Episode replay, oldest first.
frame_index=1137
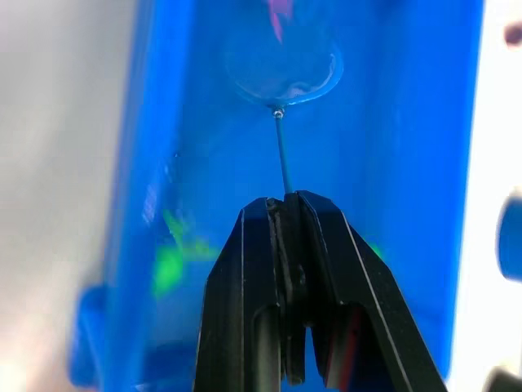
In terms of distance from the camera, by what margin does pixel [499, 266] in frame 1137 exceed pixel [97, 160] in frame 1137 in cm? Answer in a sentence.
The gap is 18.3 centimeters.
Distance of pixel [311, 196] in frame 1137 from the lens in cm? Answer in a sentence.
I'd estimate 8.5 centimeters.
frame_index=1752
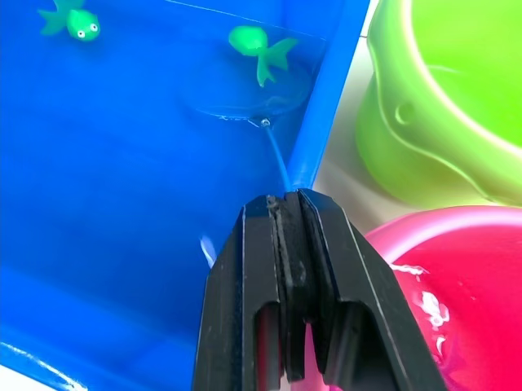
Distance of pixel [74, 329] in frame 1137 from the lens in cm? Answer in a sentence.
I'd say 14.1 centimeters.
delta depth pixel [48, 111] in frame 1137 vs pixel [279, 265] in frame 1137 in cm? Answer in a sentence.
Pixel [48, 111] in frame 1137 is farther by 6.8 centimeters.
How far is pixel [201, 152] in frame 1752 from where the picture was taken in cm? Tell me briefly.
About 17.9 centimeters from the camera.
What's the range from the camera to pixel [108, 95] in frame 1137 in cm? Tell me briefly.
Estimated at 14.4 centimeters.
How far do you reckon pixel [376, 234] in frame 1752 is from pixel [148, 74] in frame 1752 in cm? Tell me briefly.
Estimated: 16.5 centimeters.
